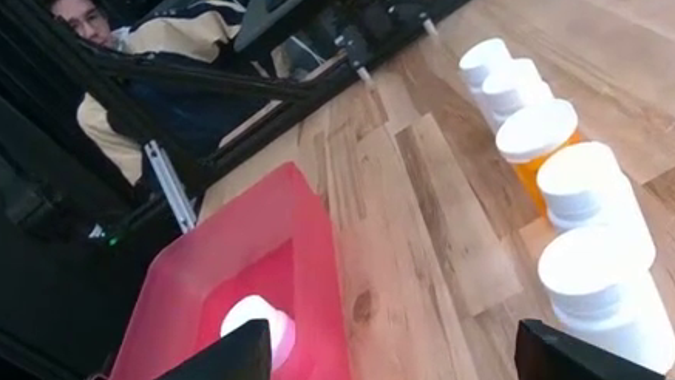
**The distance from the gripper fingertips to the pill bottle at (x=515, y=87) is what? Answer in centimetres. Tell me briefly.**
Measured from the fingertips, the pill bottle at (x=515, y=87) is 26.1 cm away.

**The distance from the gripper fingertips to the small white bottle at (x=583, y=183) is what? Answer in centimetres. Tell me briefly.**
Measured from the fingertips, the small white bottle at (x=583, y=183) is 16.1 cm away.

